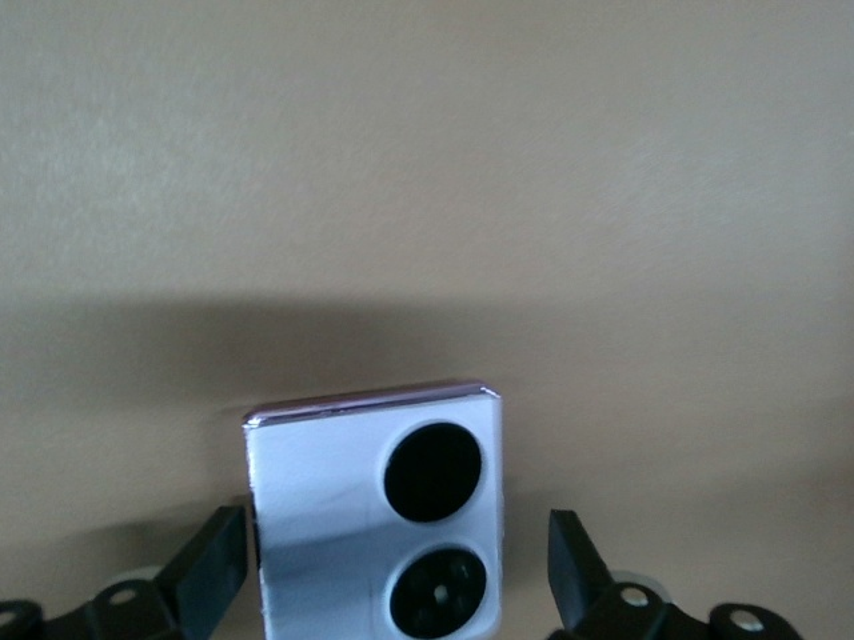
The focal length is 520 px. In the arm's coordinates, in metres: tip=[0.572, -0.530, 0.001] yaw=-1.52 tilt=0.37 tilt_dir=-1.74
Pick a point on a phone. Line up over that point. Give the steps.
Phone: pixel (378, 500)
Spot straight below the gripper: (398, 521)
Error right in the image: about -0.010 m
Error up in the image: about 0.017 m
Image right, in the arm's axes = (cos(yaw), sin(yaw)) = (cos(-1.52), sin(-1.52)) = (0.051, -0.999)
Image up, in the arm's axes = (-sin(yaw), cos(yaw)) = (0.999, 0.051)
Move = error right * image right + error up * image up = -0.010 * (0.051, -0.999) + 0.017 * (0.999, 0.051) = (0.016, 0.011) m
Goal = tip + move = (0.572, -0.530) + (0.016, 0.011) = (0.588, -0.519) m
Length of the move = sqrt(0.016^2 + 0.011^2) = 0.019 m
Lined up to begin with (within 0.02 m)? 0.019 < 0.02, so yes
